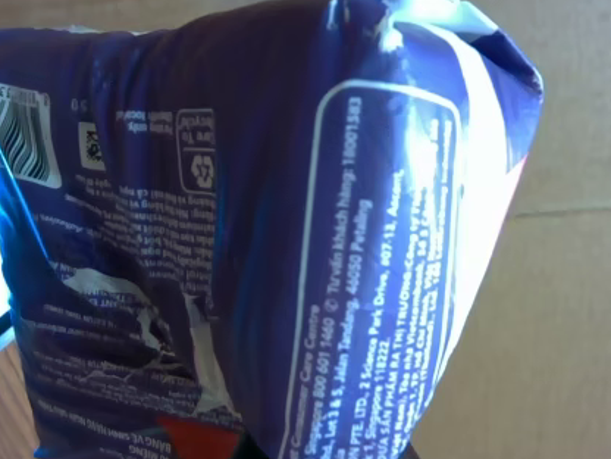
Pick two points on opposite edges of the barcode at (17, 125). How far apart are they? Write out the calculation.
Real size ≈ 2.0 cm
Edges: (12, 87), (26, 180)
Size in the image = sqrt((26 - 12)^2 + (180 - 87)^2) = 94 px
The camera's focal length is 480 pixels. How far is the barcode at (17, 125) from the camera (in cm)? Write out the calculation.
Distance = focal length * real size / size in the image = 480 * 2.0 / 94 = 10.2 cm
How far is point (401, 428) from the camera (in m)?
0.065
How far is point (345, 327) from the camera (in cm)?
6.1
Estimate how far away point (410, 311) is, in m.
0.063
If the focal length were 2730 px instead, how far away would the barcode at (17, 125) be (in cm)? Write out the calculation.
Distance = focal length * real size / size in the image = 2730 * 2.0 / 94 = 58.1 cm
